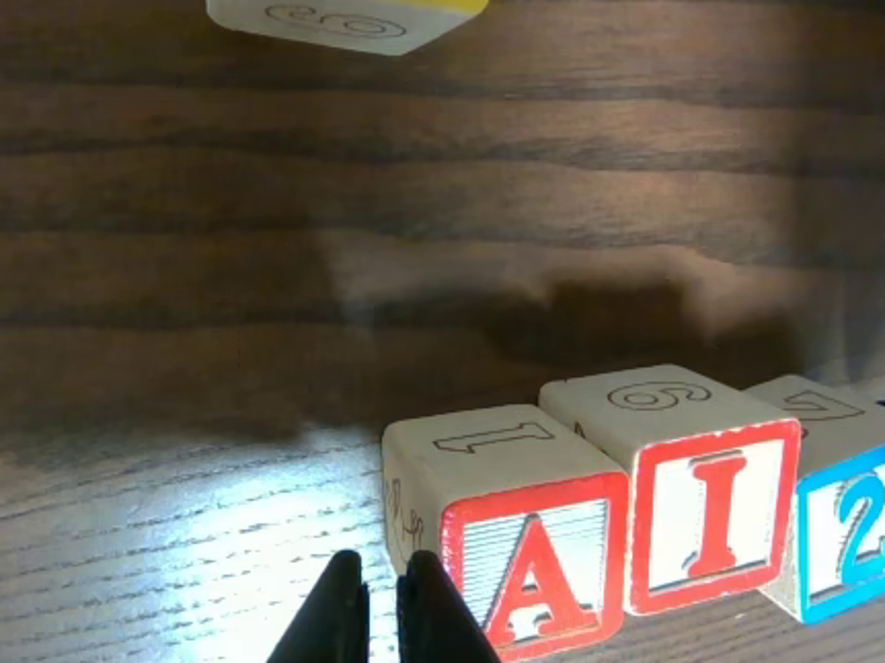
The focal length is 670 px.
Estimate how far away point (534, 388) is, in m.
0.122
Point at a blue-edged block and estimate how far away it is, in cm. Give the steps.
Position in the image: (859, 551)
Edges: (841, 391), (857, 604)
Size in pixels = √((857 − 841)² + (604 − 391)²) = 214 px
Physical size ≈ 3.7 cm
Distance from the camera = focal length × physical size / size in pixels = 670 × 3.7 / 214 = 11.6 cm
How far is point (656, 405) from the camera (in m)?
0.108
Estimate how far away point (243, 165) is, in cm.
9.9
